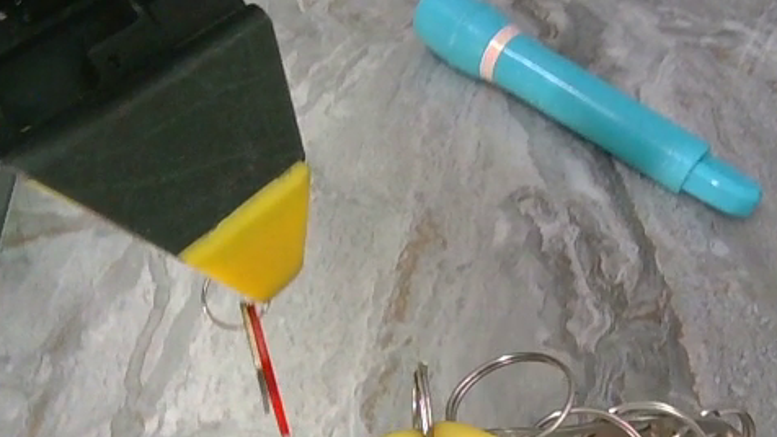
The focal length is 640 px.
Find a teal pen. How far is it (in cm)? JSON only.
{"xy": [464, 30], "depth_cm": 39.6}
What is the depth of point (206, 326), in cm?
29.2
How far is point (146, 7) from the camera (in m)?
0.125
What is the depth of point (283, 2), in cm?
47.5
